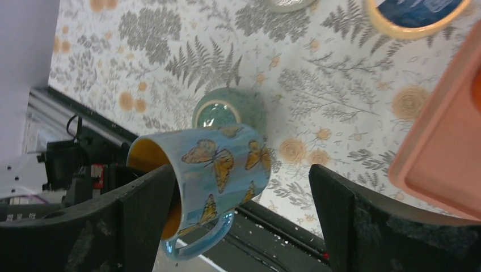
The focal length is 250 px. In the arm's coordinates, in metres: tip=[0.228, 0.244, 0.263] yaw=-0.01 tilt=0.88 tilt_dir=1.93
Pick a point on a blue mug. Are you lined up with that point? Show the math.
Blue mug: at (218, 158)
Spot straight below the gripper: (308, 140)
Offset right in the image ≈ -0.038 m
Offset up in the image ≈ 0.000 m
Image right, in the arm's axes = (cos(yaw), sin(yaw)) = (cos(-0.01), sin(-0.01)) = (1.000, -0.010)
Image up, in the arm's axes = (-sin(yaw), cos(yaw)) = (0.010, 1.000)
Move = offset right × image right + offset up × image up = -0.038 × (1.000, -0.010) + 0.000 × (0.010, 1.000) = (-0.038, 0.000) m
New position = tip + move = (0.228, 0.244) + (-0.038, 0.000) = (0.190, 0.244) m
Distance to move = √((-0.038)² + 0.000²) = 0.038 m
Lined up (within 0.02 m)? 0.038 ≥ 0.02, so no
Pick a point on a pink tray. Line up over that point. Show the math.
Pink tray: at (435, 170)
Spot straight below the gripper: (308, 140)
Offset right in the image ≈ 0.159 m
Offset up in the image ≈ -0.033 m
Image right, in the arm's axes = (cos(yaw), sin(yaw)) = (cos(-0.01), sin(-0.01)) = (1.000, -0.010)
Image up, in the arm's axes = (-sin(yaw), cos(yaw)) = (0.010, 1.000)
Move = offset right × image right + offset up × image up = 0.159 × (1.000, -0.010) + (-0.033) × (0.010, 1.000) = (0.159, -0.035) m
New position = tip + move = (0.228, 0.244) + (0.159, -0.035) = (0.387, 0.209) m
Distance to move = √(0.159² + (-0.035)²) = 0.163 m
Lined up before moving (within 0.02 m)? 0.163 ≥ 0.02, so no
